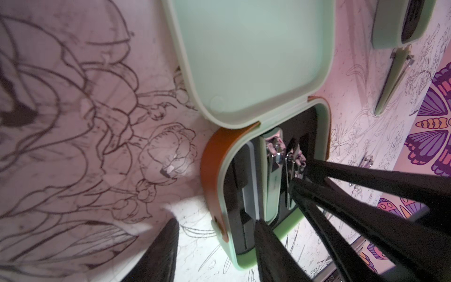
Relative to where the hand is now, is the mint-green case located at (x=254, y=49) left or right? -> right
Please tell me if, in the camera image, the end effector must shift up or down to be aimed at the mint-green case located at (x=254, y=49). -> up
Along the approach axis only, how far from the fingertips to the mint-green case located at (x=254, y=49)? -> about 2.6 centimetres
